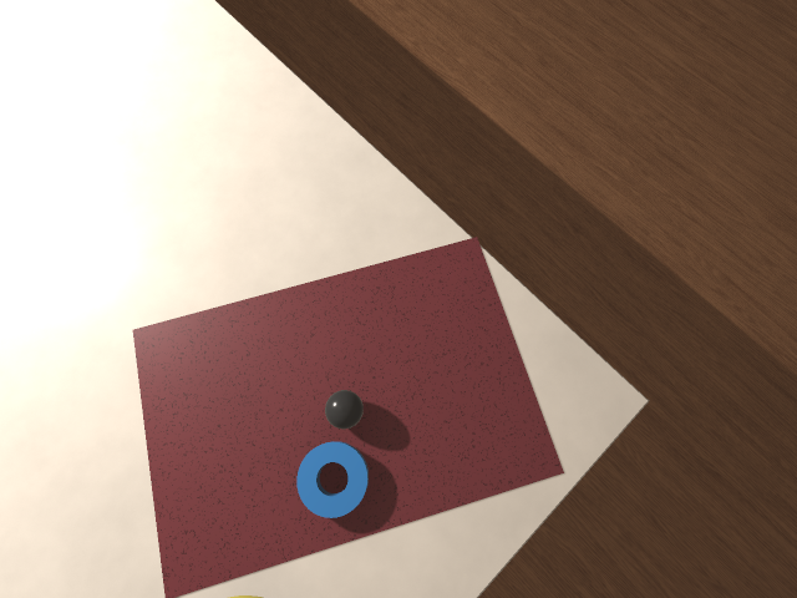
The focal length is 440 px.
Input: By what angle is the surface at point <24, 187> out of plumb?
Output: roughly 90°
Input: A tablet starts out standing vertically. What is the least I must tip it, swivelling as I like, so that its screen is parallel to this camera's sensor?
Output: roughly 74°
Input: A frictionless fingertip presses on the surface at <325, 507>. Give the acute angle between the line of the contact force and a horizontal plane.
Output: roughly 90°
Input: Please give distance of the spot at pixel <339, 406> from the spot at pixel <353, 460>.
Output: roughly 5.8 centimetres
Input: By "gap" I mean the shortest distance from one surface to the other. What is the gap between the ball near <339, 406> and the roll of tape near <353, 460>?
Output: roughly 1.4 centimetres
